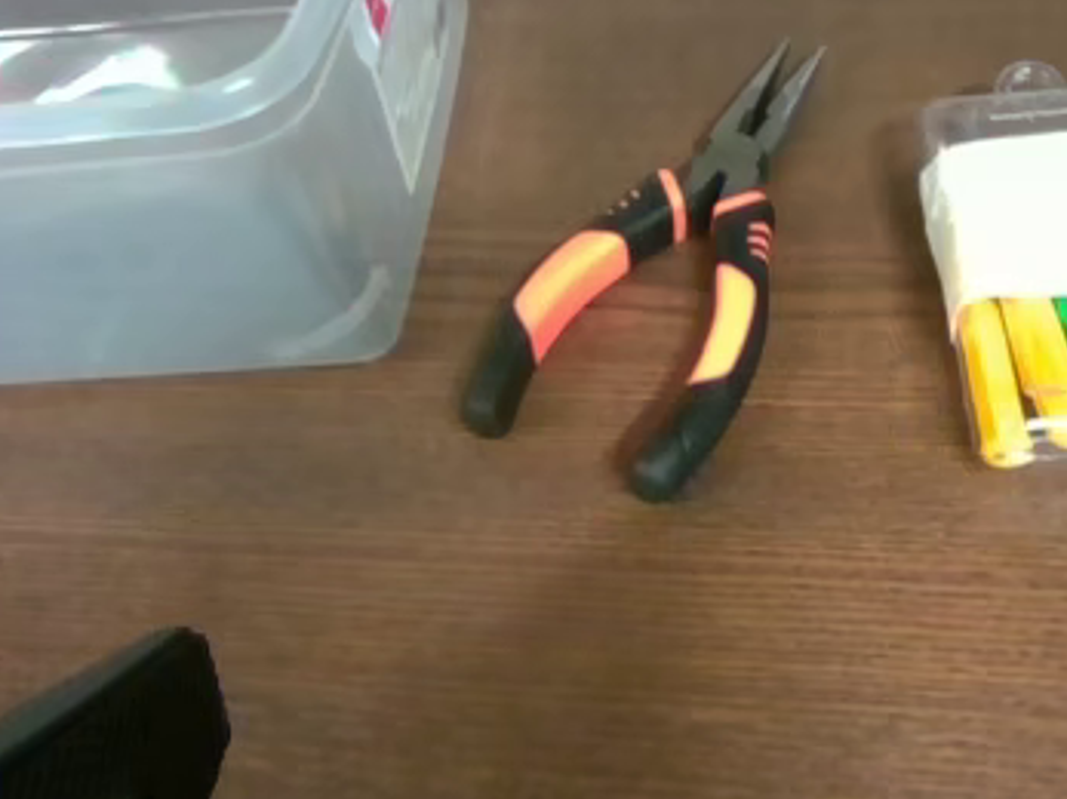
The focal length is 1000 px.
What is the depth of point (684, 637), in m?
0.212
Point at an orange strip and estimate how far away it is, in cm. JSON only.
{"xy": [585, 265], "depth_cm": 26.0}
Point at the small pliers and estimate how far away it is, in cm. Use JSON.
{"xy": [702, 198], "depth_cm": 28.0}
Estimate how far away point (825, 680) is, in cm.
20.4
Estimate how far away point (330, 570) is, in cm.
22.7
